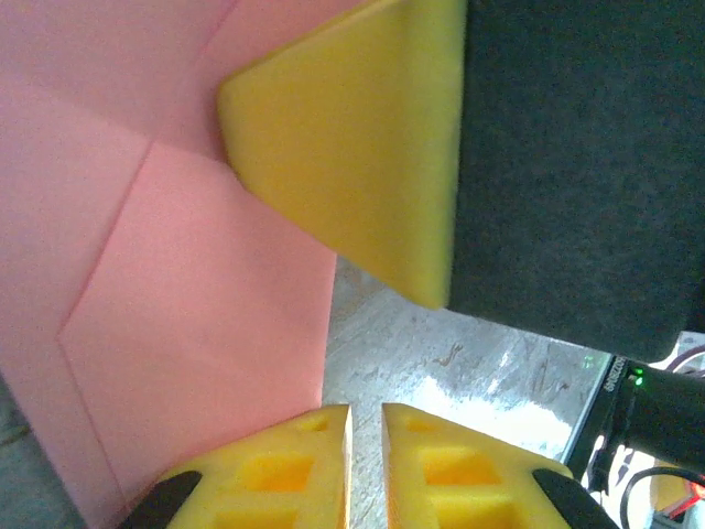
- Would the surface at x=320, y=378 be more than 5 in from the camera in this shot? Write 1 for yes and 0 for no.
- 0
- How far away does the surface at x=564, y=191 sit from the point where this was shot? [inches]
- 1.7 in.
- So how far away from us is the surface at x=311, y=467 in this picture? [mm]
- 67 mm.
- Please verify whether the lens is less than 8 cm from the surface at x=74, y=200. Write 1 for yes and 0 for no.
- 1
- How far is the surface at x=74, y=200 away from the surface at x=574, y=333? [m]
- 0.065 m.
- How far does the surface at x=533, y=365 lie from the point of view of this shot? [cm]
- 18.9 cm.
